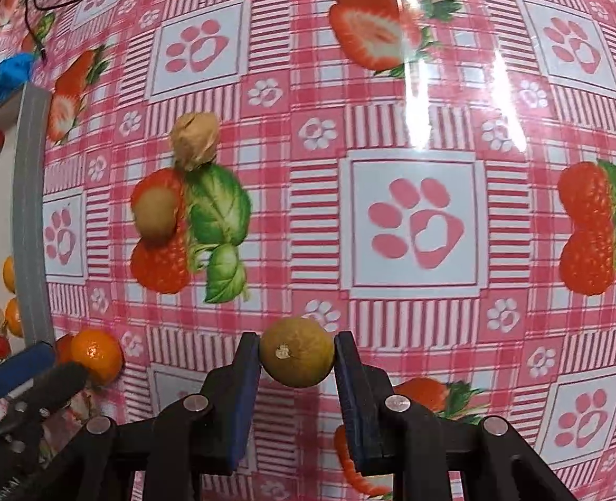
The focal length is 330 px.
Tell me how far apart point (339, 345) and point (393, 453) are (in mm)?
51

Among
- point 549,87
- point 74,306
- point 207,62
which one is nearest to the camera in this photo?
point 549,87

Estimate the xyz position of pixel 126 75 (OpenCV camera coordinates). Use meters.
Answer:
(-0.134, -0.132, 0.189)

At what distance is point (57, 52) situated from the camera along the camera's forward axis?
210 mm

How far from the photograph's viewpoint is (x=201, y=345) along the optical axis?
0.589ft

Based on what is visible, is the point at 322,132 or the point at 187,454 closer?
the point at 187,454

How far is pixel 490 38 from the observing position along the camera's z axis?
141 millimetres

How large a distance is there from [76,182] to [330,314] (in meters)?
0.21

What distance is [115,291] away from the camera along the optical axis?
19.2 centimetres

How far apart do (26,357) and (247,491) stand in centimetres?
17.0

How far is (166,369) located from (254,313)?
0.08m

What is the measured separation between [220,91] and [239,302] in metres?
0.12

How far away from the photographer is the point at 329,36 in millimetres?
160

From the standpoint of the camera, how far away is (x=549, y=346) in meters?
0.14

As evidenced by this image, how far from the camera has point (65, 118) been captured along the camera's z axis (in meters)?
0.20

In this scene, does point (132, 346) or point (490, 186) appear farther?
point (132, 346)

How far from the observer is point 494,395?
14.7 cm

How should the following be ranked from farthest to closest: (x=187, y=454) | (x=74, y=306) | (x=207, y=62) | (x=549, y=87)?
(x=74, y=306)
(x=207, y=62)
(x=549, y=87)
(x=187, y=454)

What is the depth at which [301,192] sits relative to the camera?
16.6 cm

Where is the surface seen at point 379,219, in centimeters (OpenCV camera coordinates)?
(3.5, -1.5, 15.7)

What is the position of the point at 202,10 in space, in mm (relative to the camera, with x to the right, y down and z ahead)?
(-73, -172, 177)

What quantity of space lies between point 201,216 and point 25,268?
0.17 m

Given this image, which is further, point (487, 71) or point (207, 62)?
point (207, 62)
